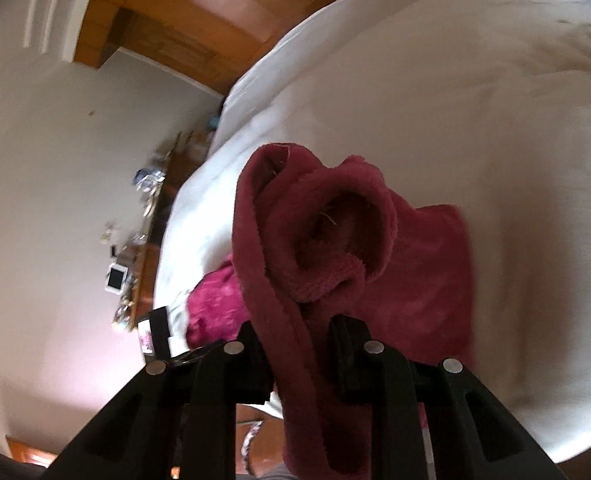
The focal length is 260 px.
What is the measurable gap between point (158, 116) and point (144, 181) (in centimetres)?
102.0

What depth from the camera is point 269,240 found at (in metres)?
0.098

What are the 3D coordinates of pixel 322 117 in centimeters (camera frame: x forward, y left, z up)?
(42.0, -4.6, 21.5)

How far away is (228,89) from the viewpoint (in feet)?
10.876

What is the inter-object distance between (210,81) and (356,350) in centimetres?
408.2

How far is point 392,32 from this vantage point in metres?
0.322

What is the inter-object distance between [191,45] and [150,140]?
1428mm

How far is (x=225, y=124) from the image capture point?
1313mm

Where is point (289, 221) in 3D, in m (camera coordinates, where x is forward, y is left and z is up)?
(0.100, 0.002, 0.007)

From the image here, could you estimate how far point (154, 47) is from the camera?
7.920 ft

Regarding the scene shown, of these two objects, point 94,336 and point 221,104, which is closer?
point 94,336

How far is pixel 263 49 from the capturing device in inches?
89.52

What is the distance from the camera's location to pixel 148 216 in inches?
88.97

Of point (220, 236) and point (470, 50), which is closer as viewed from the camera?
point (470, 50)

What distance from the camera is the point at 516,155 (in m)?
0.167

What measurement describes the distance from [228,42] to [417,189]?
9.743 feet

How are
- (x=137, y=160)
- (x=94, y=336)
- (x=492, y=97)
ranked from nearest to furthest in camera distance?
(x=492, y=97) → (x=94, y=336) → (x=137, y=160)

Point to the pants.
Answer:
(317,228)
